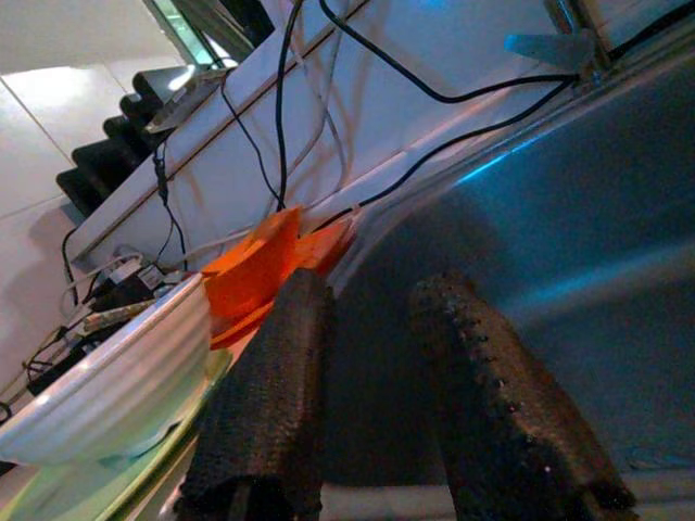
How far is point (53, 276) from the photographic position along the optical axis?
0.860 m

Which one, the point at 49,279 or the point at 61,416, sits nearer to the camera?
the point at 61,416

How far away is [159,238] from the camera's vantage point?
31.16 inches

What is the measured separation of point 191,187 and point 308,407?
700 mm

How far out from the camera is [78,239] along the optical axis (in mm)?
867

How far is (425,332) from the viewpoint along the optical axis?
0.088 metres

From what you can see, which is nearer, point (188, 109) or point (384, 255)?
point (384, 255)

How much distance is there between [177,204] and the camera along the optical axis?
73.8cm

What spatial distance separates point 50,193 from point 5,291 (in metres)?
0.232

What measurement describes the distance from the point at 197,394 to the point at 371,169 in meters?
0.381

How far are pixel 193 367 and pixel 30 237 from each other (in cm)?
77.8

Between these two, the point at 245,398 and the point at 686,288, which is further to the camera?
the point at 686,288

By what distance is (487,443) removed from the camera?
6.3cm

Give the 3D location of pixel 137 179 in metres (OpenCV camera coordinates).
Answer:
(-0.347, -0.124, 0.714)

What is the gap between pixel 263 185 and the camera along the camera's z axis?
0.645 m

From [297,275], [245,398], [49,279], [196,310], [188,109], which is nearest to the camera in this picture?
[245,398]

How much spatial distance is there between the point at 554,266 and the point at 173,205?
599 mm

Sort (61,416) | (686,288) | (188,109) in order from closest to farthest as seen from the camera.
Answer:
1. (61,416)
2. (686,288)
3. (188,109)

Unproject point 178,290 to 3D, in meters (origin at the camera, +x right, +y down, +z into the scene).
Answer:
(-0.112, 0.023, 0.288)

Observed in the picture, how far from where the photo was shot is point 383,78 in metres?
0.522

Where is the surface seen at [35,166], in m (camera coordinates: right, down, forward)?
(-0.661, -0.187, 0.914)

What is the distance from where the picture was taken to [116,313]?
37.9 centimetres

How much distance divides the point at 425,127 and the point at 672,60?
0.249 meters
